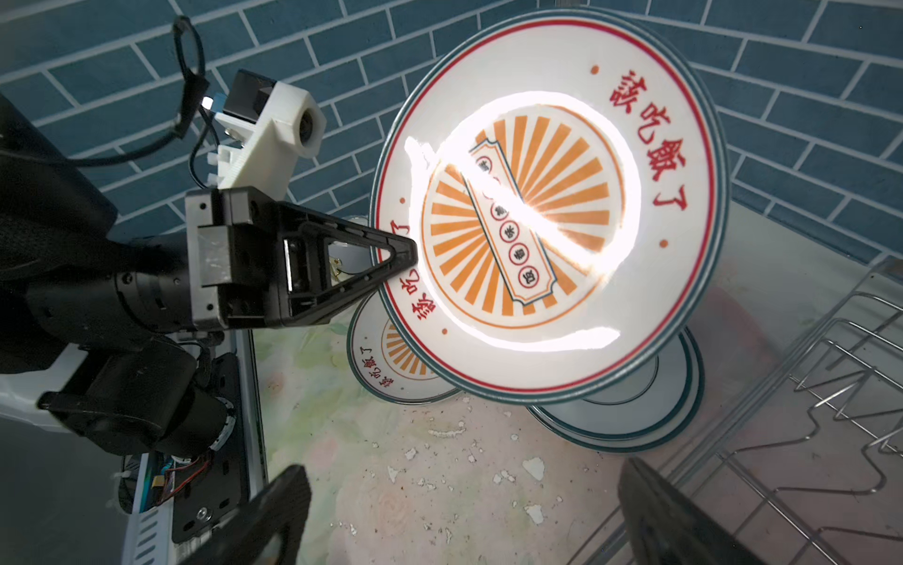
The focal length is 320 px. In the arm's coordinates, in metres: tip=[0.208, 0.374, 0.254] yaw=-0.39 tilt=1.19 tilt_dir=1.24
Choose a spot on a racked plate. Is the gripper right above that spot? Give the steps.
Racked plate: pixel (550, 183)
Spot straight below the gripper: (498, 553)
Gap right in the picture ≈ 0.052 m
Gap up in the picture ≈ 0.126 m
Picture right, in the arm's axes = (cos(yaw), sin(yaw)) = (cos(-0.39), sin(-0.39)) = (0.925, -0.380)
Picture up, in the arm's axes = (-sin(yaw), cos(yaw)) = (0.380, 0.925)
Move = gap right · picture right + gap up · picture up = 0.052 · (0.925, -0.380) + 0.126 · (0.380, 0.925) = (0.096, 0.097) m
Target = tip + move = (0.208, 0.374) + (0.096, 0.097) = (0.304, 0.471) m
Distance to move = √(0.096² + 0.097²) = 0.136 m
Lined up (within 0.02 m)? 0.136 ≥ 0.02, so no
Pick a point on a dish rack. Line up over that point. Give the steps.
Dish rack: pixel (791, 467)
Spot straight below the gripper: (498, 553)
Gap right in the picture ≈ 0.265 m
Gap up in the picture ≈ 0.050 m
Picture right, in the arm's axes = (cos(yaw), sin(yaw)) = (cos(-0.39), sin(-0.39)) = (0.925, -0.380)
Picture up, in the arm's axes = (-sin(yaw), cos(yaw)) = (0.380, 0.925)
Move = gap right · picture right + gap up · picture up = 0.265 · (0.925, -0.380) + 0.050 · (0.380, 0.925) = (0.264, -0.054) m
Target = tip + move = (0.208, 0.374) + (0.264, -0.054) = (0.472, 0.320) m
Distance to move = √(0.264² + (-0.054)²) = 0.269 m
Lined up already (within 0.02 m)? 0.269 ≥ 0.02, so no
